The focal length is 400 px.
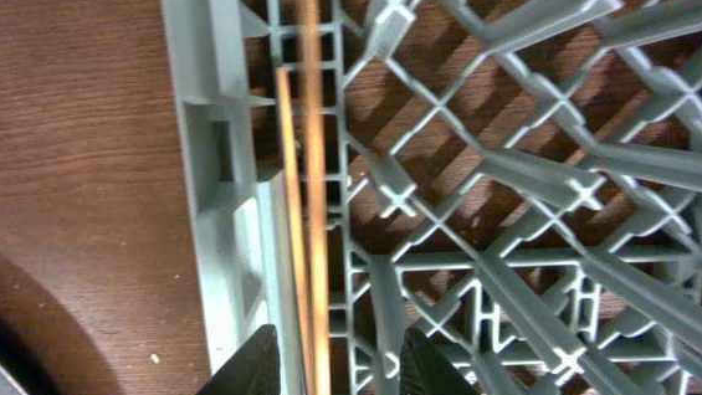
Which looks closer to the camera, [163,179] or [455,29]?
[455,29]

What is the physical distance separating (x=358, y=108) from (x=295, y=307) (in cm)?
10.2

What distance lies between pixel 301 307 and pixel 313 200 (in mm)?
53

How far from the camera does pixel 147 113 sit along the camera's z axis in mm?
207

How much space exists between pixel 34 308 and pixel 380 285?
0.21 metres

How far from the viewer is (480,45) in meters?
0.19

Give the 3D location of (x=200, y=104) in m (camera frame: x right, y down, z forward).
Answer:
(-0.042, -0.026, 0.110)

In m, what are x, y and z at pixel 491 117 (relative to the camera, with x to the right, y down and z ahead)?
(0.068, -0.039, 0.199)

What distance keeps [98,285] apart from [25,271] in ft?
0.14

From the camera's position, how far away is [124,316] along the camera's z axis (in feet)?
0.75

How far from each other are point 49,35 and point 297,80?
0.13 meters

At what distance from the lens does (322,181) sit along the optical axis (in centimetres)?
19.3

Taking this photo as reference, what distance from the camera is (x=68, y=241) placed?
22.0 centimetres

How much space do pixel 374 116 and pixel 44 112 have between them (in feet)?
0.57

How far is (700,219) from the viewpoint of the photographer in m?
0.20

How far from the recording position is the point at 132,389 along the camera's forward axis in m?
0.24

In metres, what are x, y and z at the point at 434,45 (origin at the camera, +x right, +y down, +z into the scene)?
(0.039, -0.072, 0.192)

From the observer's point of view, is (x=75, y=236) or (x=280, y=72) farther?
(x=75, y=236)

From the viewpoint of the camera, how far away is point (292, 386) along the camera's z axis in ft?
0.64

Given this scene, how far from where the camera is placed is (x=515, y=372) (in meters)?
0.23
